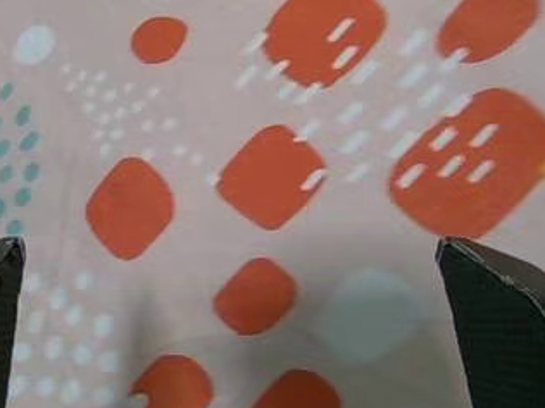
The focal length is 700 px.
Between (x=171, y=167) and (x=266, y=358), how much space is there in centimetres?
6.2

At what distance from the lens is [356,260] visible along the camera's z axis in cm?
20.1

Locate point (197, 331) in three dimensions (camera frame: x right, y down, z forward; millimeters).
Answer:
(-22, 37, 204)

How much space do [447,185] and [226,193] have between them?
0.200 feet

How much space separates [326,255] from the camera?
0.20 m

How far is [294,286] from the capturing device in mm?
201

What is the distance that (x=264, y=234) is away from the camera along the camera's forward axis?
0.20 meters

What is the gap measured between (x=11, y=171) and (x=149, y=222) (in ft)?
0.20

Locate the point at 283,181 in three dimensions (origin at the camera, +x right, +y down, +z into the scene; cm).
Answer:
(0.2, -0.6, 20.5)

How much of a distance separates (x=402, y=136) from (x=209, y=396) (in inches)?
3.60

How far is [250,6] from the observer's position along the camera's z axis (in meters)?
0.22

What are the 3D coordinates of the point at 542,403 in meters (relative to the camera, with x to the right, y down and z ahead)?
(0.031, 0.023, 0.090)

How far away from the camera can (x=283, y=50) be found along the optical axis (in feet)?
0.70

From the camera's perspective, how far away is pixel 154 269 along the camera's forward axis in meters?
0.21

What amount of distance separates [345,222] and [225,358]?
0.05m

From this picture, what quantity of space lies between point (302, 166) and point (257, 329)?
1.89 inches

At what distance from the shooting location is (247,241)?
8.02 inches

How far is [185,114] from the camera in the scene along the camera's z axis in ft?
0.71
